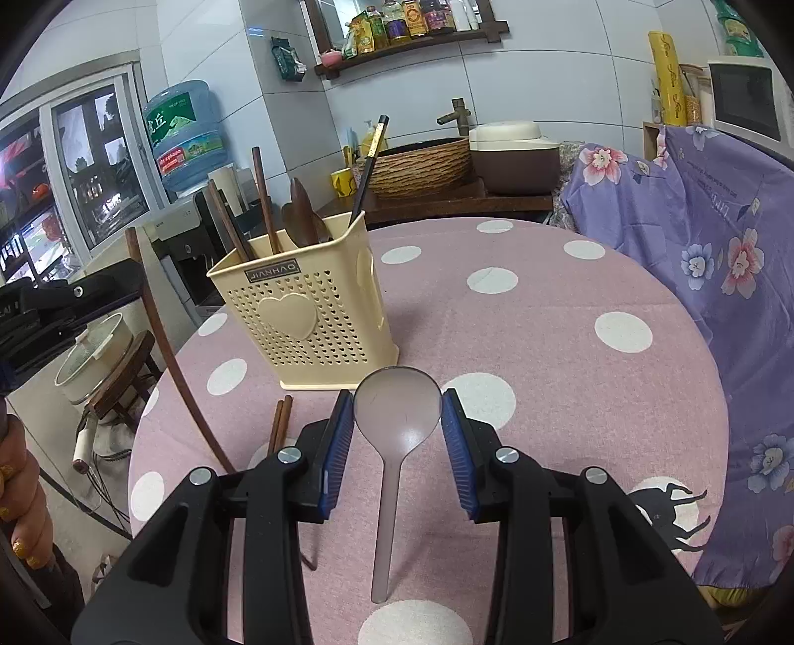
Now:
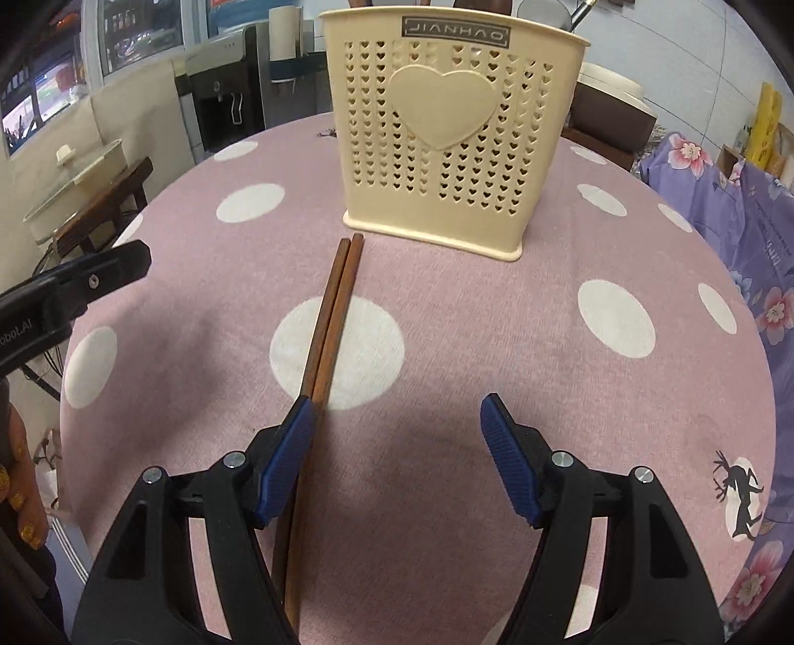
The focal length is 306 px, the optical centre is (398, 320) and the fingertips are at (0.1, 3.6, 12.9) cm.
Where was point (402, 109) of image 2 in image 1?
[273, 323]
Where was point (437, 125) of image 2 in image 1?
[295, 327]
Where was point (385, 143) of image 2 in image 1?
[277, 341]
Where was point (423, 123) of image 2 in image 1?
[287, 328]
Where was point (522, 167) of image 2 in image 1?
[352, 334]
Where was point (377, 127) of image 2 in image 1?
[268, 334]
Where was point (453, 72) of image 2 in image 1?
[284, 296]
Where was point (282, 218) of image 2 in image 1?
[246, 387]
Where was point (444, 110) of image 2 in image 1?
[292, 319]
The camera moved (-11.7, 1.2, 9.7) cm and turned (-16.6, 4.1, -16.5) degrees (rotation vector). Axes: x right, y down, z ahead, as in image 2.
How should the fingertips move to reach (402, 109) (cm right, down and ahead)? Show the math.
In image 1: (273, 323)
Lens distortion: too large to triangulate
Depth ≈ 13.7 cm
Right of the camera ≈ 0.2 cm
Down from the camera ≈ -11.4 cm
From the fingertips = (right, down, depth) - fingertips = (0.2, -11.4, 13.7) - (0.1, 3.6, 12.9) = (0.1, -15.0, 0.8) cm
Between the fingers? no
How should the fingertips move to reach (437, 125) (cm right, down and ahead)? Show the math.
In image 1: (295, 327)
Lens distortion: too large to triangulate
Depth ≈ 14.0 cm
Right of the camera ≈ 2.2 cm
Down from the camera ≈ -10.5 cm
From the fingertips = (right, down, depth) - fingertips = (2.2, -10.5, 14.0) - (0.1, 3.6, 12.9) = (2.1, -14.1, 1.1) cm
Between the fingers? no
